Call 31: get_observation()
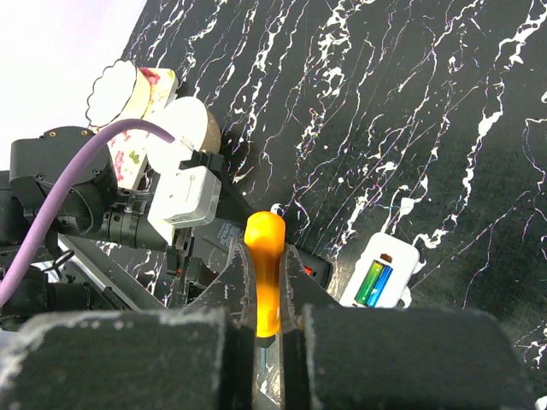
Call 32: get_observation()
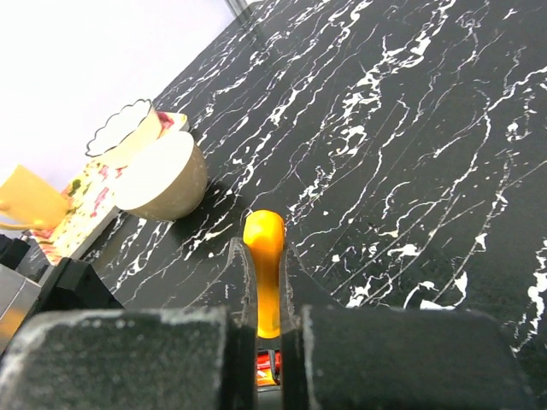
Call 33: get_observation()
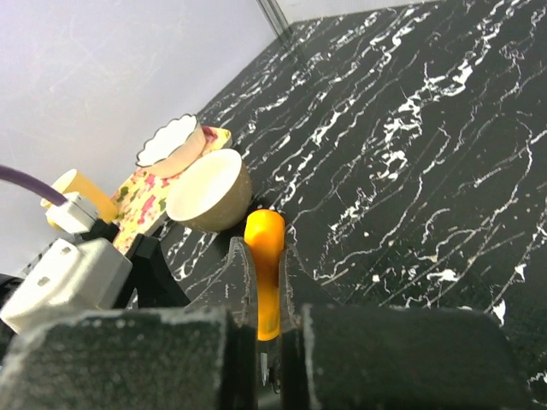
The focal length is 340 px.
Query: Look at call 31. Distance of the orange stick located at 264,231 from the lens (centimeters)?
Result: 12.5 cm.
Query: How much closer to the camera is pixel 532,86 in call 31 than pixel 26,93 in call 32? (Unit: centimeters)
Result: 29.9 cm.
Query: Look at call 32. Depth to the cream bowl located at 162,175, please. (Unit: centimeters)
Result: 42.4 cm.
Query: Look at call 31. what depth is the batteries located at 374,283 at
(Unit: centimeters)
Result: 32.5 cm.
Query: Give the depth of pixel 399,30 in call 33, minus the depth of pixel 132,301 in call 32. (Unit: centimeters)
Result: 17.1 cm.
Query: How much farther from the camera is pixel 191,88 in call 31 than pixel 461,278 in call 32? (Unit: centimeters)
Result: 35.4 cm.
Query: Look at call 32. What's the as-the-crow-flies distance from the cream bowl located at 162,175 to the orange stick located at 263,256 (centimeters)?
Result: 33.3 cm.
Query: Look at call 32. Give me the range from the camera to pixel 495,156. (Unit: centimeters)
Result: 25.3 cm.
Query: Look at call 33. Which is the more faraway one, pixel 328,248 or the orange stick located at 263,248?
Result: Pixel 328,248.
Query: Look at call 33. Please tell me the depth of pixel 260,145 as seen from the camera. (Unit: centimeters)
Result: 52.4 cm.
